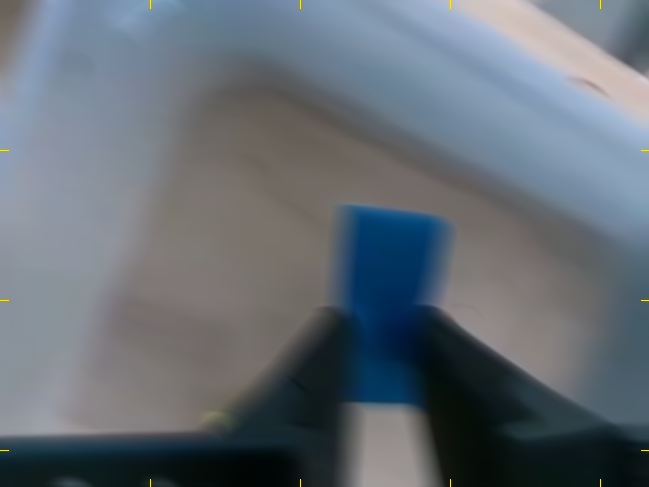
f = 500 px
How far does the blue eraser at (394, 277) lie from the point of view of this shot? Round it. 10 centimetres
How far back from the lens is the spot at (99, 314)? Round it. 12 centimetres
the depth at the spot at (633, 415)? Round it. 14 centimetres
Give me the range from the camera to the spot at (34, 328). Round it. 11 centimetres
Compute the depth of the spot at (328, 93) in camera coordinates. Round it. 12 centimetres
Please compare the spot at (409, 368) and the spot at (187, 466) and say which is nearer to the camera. the spot at (187, 466)
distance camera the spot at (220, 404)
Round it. 13 centimetres
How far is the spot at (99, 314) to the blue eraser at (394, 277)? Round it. 7 centimetres
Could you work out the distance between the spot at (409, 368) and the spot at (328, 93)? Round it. 7 centimetres
